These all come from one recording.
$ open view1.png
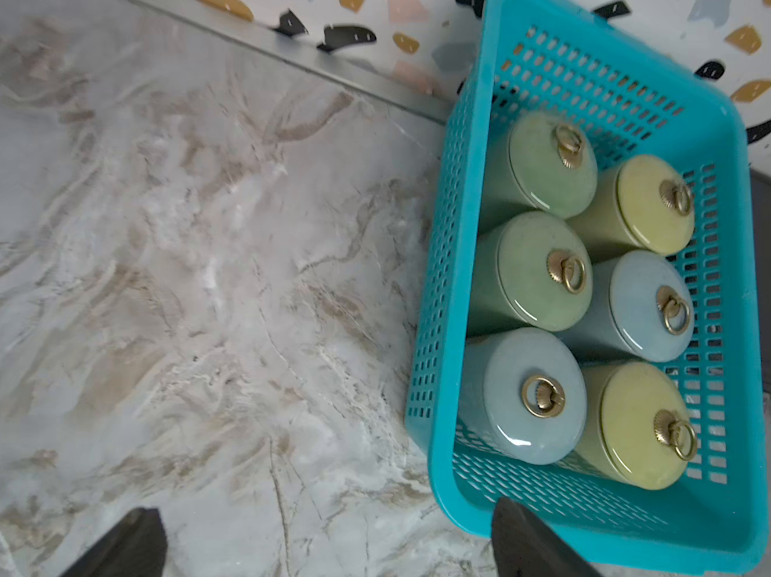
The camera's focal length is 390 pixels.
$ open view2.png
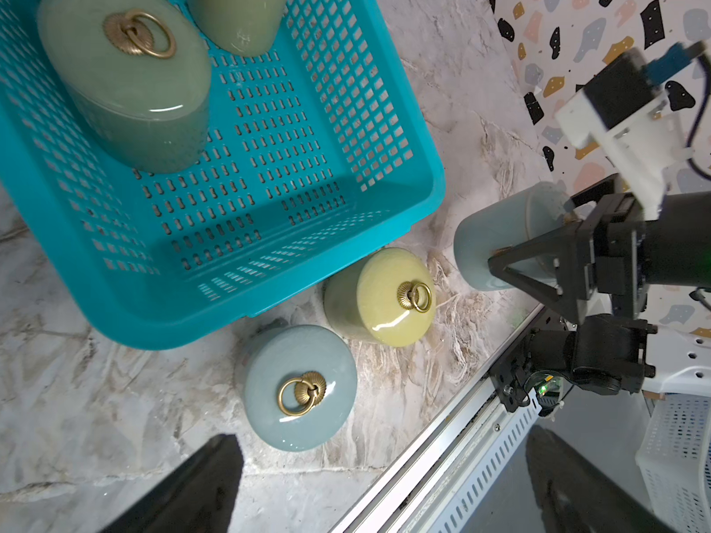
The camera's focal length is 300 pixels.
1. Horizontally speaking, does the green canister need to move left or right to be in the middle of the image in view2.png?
Right.
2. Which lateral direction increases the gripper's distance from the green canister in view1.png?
Left.
